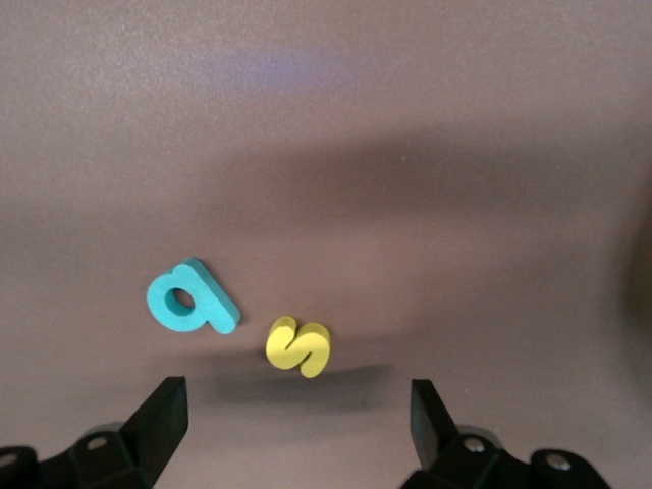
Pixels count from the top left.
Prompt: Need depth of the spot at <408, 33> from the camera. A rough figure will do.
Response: 13 cm

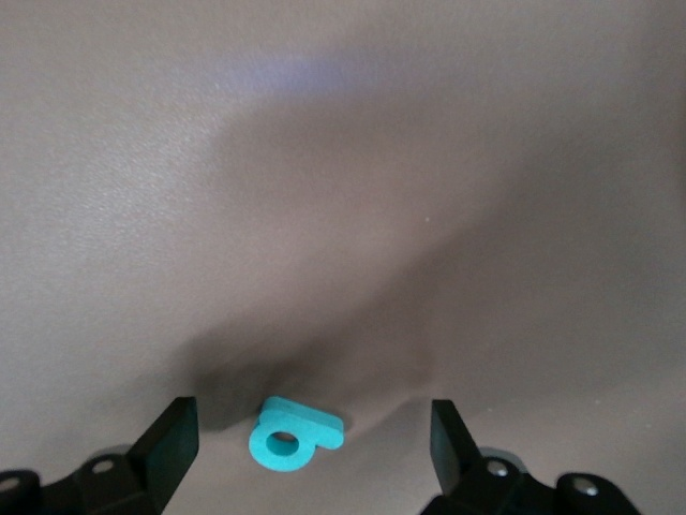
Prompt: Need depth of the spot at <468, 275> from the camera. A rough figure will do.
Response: 14 cm

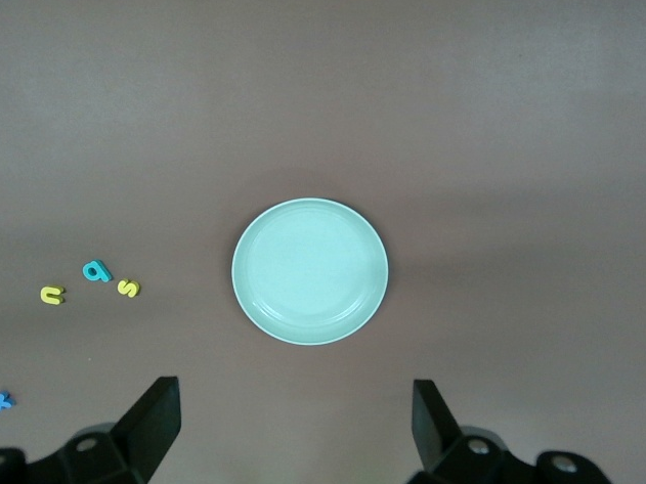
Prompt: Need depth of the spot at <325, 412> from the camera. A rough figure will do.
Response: 59 cm

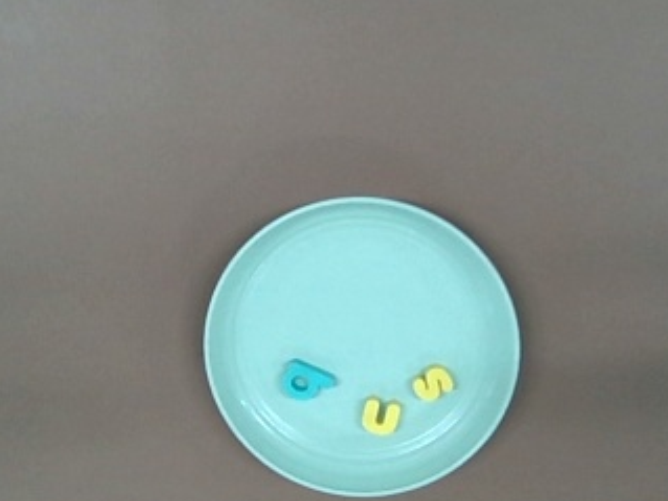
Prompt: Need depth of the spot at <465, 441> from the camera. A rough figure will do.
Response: 52 cm

